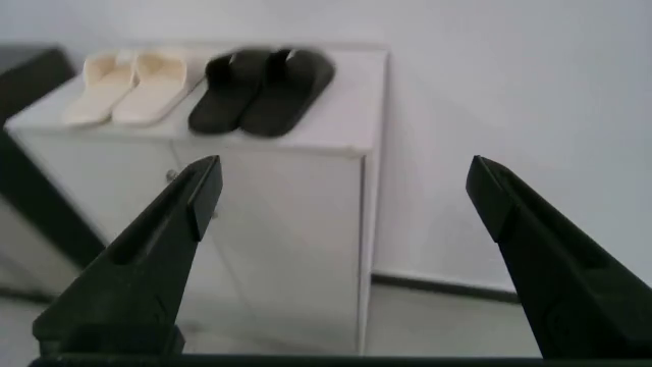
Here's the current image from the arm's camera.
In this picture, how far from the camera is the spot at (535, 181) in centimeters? 63.3
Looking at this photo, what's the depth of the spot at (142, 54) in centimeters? 51.7
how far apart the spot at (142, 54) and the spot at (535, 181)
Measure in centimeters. 72.5
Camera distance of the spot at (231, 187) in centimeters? 46.3
